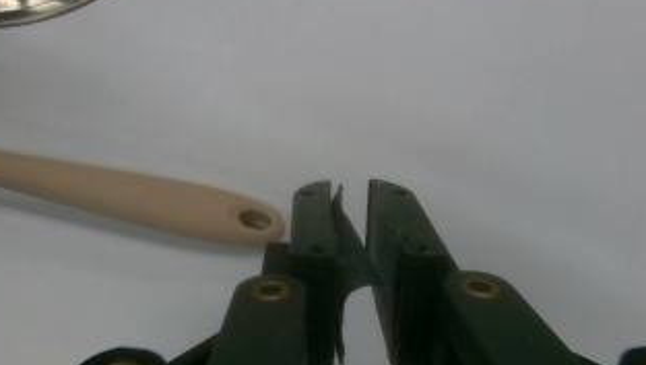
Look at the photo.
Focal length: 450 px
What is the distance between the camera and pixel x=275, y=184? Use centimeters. 20.1
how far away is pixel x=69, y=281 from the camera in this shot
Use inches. 7.0
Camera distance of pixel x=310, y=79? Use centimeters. 23.2
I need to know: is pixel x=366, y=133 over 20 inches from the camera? no
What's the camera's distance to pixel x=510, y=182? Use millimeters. 205
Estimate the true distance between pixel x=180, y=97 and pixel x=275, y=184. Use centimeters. 7.0
